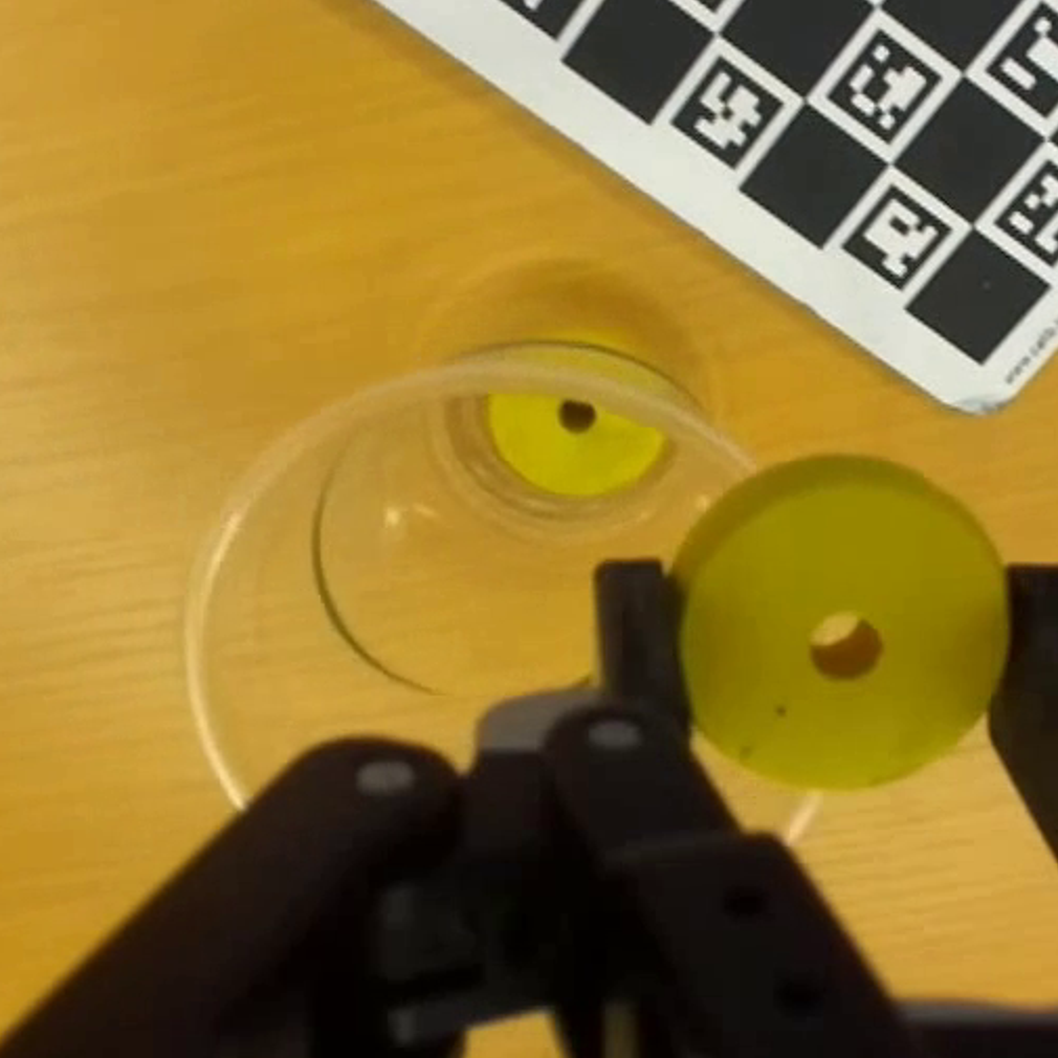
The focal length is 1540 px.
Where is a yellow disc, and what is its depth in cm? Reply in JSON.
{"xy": [820, 537], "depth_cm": 16.2}
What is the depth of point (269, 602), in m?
0.341
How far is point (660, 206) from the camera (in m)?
0.299
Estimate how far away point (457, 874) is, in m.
0.116
